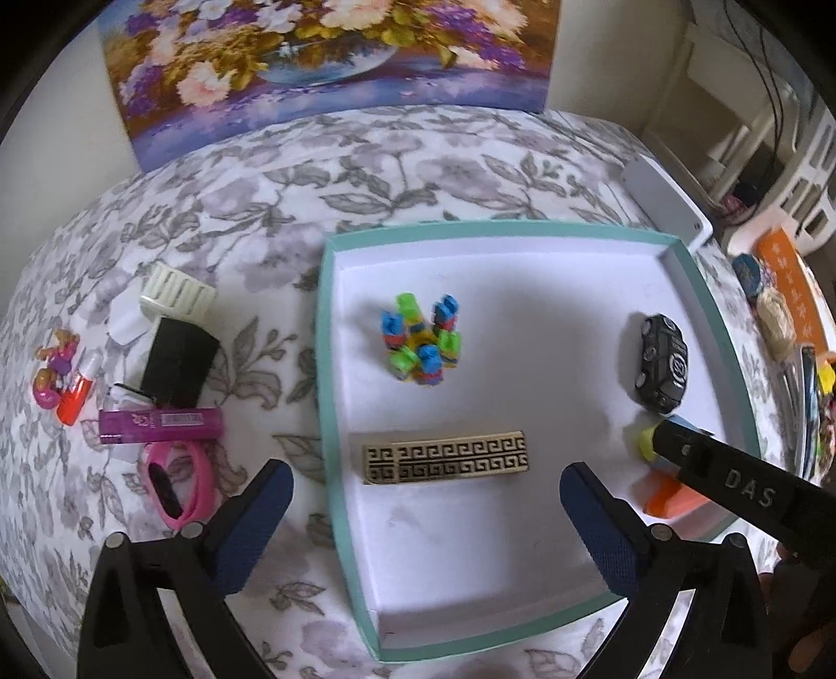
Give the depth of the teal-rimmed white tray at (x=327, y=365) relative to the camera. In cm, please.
Maybe 15.1 cm.
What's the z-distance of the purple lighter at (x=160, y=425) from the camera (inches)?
Roughly 5.0 in.
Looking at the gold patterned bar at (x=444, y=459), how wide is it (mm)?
About 19 mm.
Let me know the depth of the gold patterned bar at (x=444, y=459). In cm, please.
I'd say 14.5 cm.
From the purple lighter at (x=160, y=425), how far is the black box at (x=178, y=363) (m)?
Roughly 0.040 m.
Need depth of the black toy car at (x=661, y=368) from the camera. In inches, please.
About 6.2 in.
